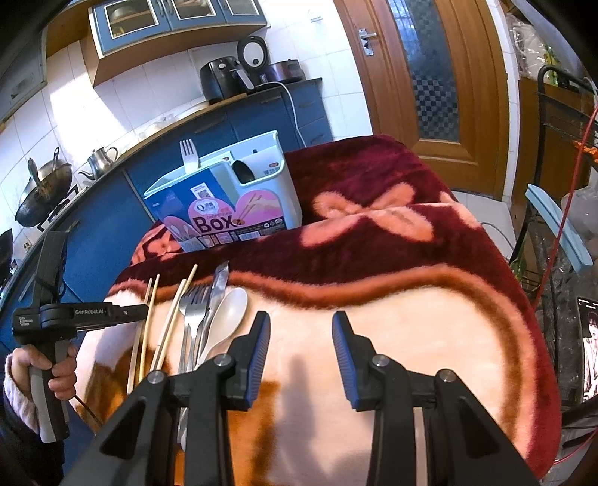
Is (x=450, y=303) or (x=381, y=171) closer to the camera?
(x=450, y=303)

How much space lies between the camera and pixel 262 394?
0.455ft

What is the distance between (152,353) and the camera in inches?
7.56

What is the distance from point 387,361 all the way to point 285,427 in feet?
0.30

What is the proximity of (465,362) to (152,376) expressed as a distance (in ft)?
0.55

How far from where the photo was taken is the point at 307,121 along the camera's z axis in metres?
1.17

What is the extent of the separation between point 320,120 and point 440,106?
755mm

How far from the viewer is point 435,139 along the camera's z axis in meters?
1.03

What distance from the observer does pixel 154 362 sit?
17.7 cm

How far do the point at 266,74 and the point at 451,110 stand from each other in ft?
3.54

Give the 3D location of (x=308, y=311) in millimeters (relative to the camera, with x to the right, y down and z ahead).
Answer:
(7, 42, 180)

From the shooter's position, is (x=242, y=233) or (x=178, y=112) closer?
(x=242, y=233)

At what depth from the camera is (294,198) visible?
28.4 cm

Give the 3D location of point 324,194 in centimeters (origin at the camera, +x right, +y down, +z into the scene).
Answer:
(3.6, -9.3, 31.6)

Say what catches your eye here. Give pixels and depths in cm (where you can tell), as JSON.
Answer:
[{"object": "metal rack", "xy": [561, 123]}, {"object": "white spoon", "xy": [228, 314], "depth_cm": 19.3}, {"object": "wooden door", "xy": [430, 75]}]

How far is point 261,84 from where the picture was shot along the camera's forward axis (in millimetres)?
1052

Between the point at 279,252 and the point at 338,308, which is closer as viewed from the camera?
the point at 338,308

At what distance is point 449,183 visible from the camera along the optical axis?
3.744 feet
